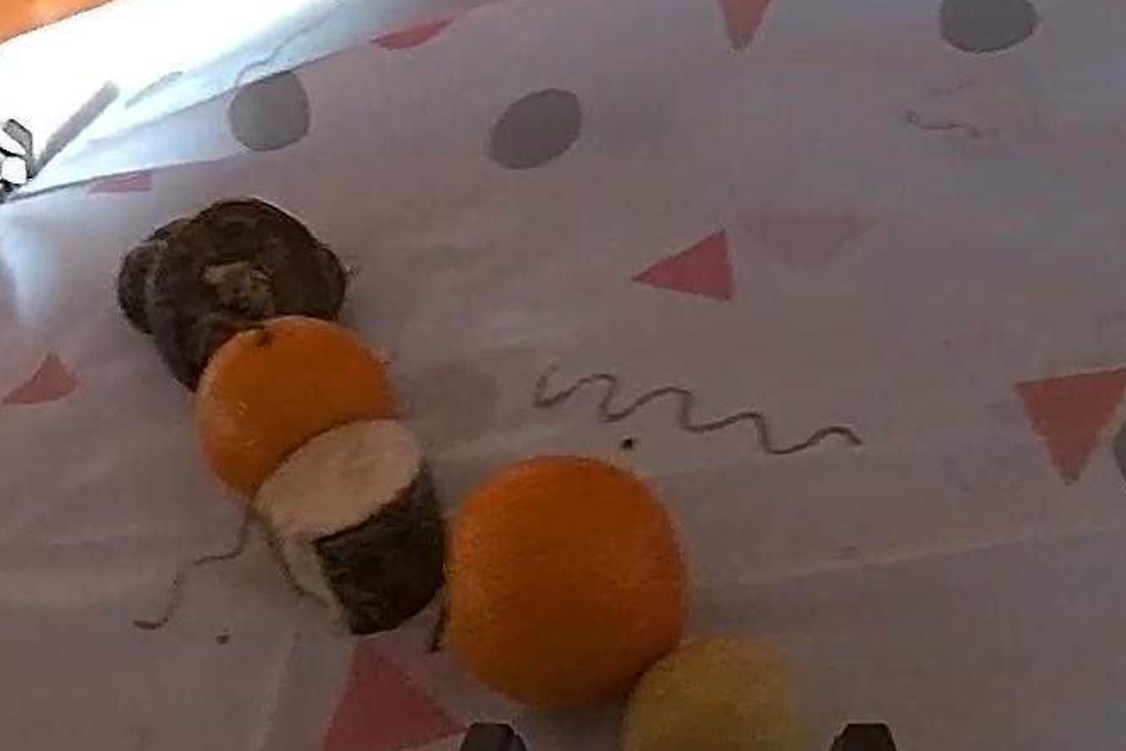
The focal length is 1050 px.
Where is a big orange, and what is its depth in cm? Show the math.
Location: (561, 563)
Endpoints: (563, 456), (563, 707)
Span in the image = 707 - 456 = 251 px
Actual span: about 3.7 cm
Distance from the camera = focal length * actual span / span in the image = 1050 * 3.7 / 251 = 15.5 cm
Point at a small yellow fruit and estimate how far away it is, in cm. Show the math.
Location: (712, 724)
Endpoints: (622, 742), (802, 742)
Span in the image = 802 - 622 = 180 px
Actual span: about 2.5 cm
Distance from the camera = focal length * actual span / span in the image = 1050 * 2.5 / 180 = 14.6 cm
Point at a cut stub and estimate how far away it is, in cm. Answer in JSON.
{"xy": [354, 517], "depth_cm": 16.8}
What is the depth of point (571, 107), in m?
0.292
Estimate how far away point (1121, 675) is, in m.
0.149
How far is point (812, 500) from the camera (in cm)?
18.5
